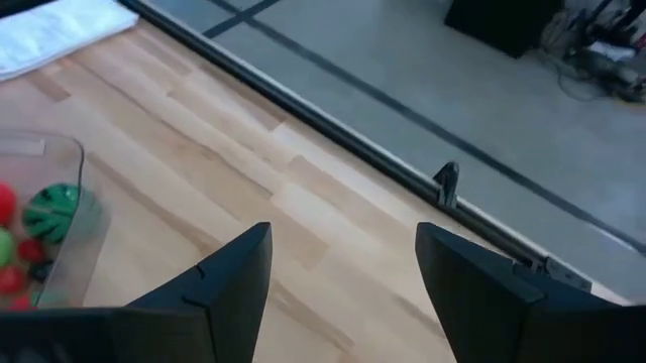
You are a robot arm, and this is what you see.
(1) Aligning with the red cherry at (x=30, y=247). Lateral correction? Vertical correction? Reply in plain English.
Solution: 30.9 centimetres to the left and 12.7 centimetres down in the gripper's own frame.
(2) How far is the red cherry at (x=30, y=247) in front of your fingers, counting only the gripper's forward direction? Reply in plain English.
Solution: 19.1 centimetres forward.
